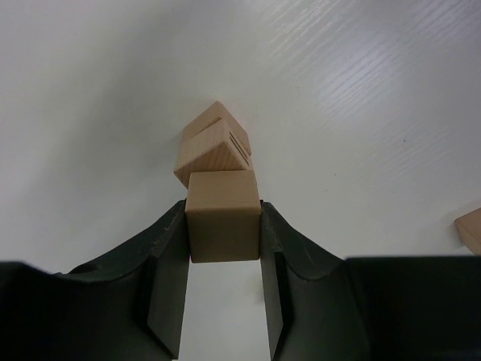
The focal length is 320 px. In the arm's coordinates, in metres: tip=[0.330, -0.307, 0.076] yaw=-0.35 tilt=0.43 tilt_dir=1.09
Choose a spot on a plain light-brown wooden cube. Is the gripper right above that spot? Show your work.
Plain light-brown wooden cube: at (222, 201)
Going straight down, the gripper lands at: (224, 207)
Gap right in the image ≈ -0.001 m
Gap up in the image ≈ 0.012 m
Image right, in the arm's axes = (cos(yaw), sin(yaw)) = (cos(-0.35), sin(-0.35)) = (0.939, -0.343)
Image up, in the arm's axes = (-sin(yaw), cos(yaw)) = (0.343, 0.939)
Move = gap right × image right + gap up × image up = -0.001 × (0.939, -0.343) + 0.012 × (0.343, 0.939) = (0.003, 0.012) m
Goal = tip + move = (0.330, -0.307) + (0.003, 0.012) = (0.333, -0.295) m
Distance to move = √(0.003² + 0.012²) = 0.012 m
Lined up (within 0.02 m)? 0.012 < 0.02, so yes
